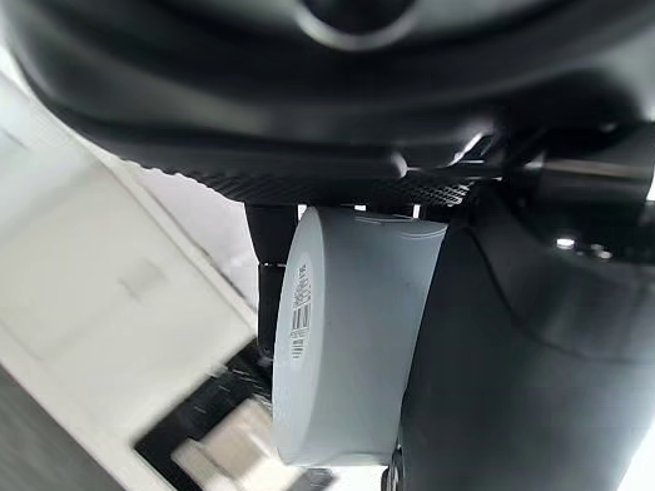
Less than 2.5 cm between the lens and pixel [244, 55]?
no
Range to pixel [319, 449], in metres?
about 0.082 m
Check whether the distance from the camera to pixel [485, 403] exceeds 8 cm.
no
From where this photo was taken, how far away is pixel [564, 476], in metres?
about 0.062 m
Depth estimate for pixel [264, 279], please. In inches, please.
about 5.7 in
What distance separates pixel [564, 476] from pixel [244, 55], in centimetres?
about 8.4 cm
